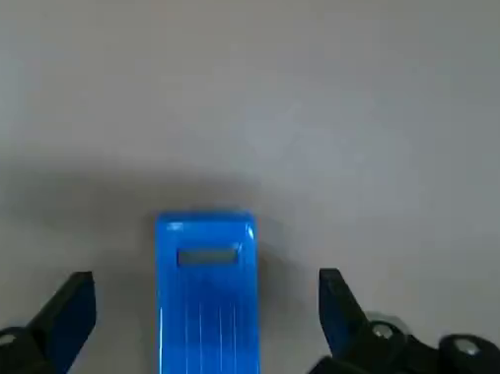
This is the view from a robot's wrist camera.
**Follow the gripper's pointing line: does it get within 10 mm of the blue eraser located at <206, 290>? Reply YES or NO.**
NO

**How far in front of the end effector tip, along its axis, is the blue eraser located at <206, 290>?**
About 3 cm, forward only.

